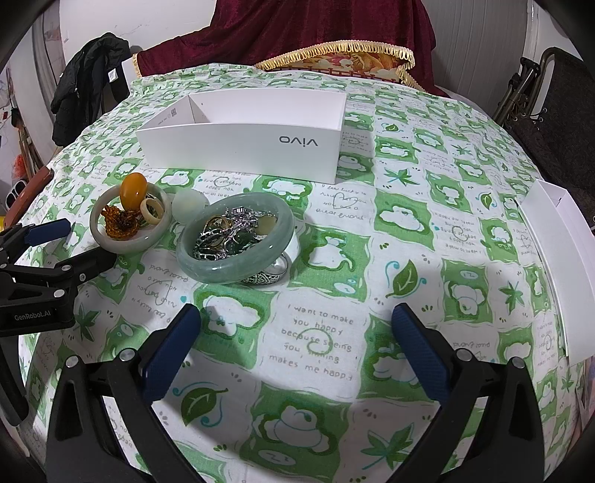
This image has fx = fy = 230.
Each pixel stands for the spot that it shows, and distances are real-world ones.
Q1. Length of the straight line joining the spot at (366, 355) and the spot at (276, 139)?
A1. 14.2 centimetres

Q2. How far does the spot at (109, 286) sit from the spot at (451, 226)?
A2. 24.9 centimetres

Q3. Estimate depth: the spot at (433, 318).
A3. 10.5 centimetres

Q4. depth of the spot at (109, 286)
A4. 11.5 centimetres

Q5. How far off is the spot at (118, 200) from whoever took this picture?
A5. 16.5 centimetres

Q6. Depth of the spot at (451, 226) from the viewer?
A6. 14.3 centimetres

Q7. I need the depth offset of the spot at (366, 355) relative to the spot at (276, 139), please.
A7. -4.9 centimetres

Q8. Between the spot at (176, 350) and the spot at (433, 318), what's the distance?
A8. 12.9 centimetres

